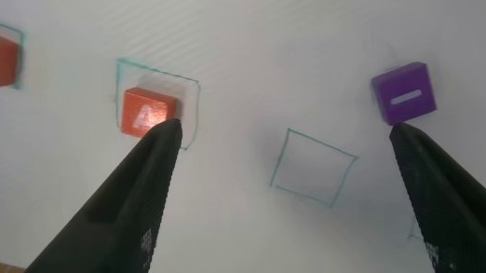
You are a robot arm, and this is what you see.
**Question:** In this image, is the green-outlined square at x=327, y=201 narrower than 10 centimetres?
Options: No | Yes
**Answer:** Yes

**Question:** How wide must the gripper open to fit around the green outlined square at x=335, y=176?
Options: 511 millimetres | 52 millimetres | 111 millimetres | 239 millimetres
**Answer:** 52 millimetres

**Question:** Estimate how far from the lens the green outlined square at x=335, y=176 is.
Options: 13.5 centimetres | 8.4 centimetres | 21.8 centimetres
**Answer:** 21.8 centimetres

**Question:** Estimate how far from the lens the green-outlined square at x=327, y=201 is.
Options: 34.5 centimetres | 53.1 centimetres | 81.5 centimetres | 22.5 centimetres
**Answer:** 22.5 centimetres

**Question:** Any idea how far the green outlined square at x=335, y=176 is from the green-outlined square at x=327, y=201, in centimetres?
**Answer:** 2.1 centimetres

